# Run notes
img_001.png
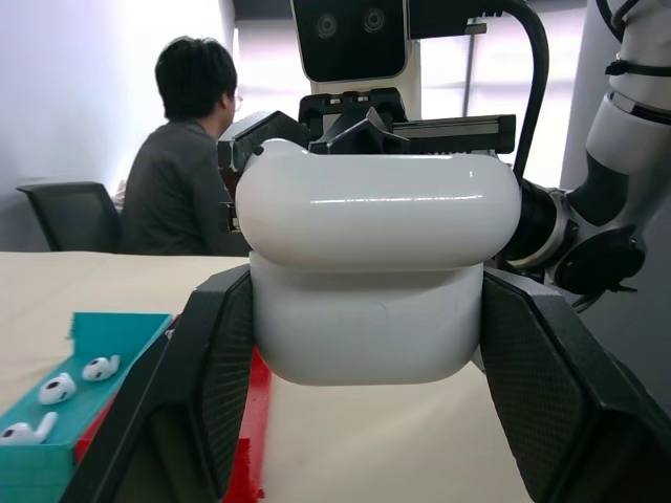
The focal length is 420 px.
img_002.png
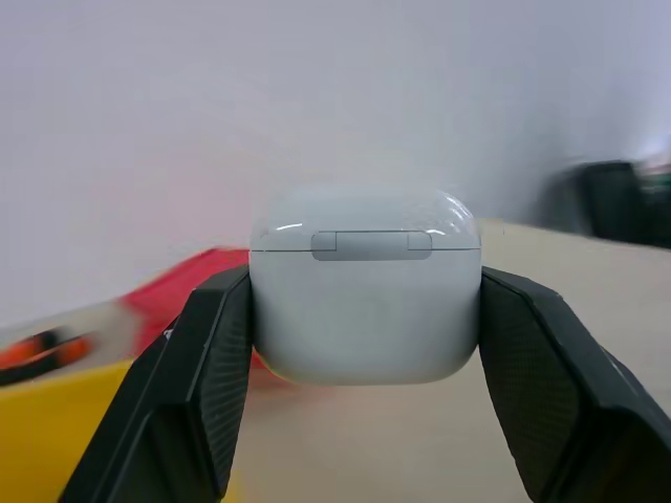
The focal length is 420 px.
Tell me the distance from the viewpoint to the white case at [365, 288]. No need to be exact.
Somewhere near 0.09 metres.
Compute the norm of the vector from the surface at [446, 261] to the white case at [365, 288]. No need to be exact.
Around 0.02 metres, point to point.
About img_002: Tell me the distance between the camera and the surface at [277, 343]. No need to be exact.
0.09 metres, roughly.
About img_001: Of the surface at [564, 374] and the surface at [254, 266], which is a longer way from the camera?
It would be the surface at [254, 266].
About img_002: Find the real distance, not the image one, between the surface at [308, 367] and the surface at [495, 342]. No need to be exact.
Around 0.04 metres.
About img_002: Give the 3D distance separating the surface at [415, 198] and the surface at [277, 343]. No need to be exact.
It comes to 0.04 metres.
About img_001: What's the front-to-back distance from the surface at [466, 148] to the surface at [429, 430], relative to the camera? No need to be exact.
0.15 metres behind.
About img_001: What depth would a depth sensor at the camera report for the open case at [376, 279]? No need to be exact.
About 0.08 metres.
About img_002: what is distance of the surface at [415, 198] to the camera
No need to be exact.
I'd say 0.09 metres.
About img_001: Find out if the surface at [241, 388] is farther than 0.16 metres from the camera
nope
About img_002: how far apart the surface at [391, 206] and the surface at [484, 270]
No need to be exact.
approx 0.03 metres
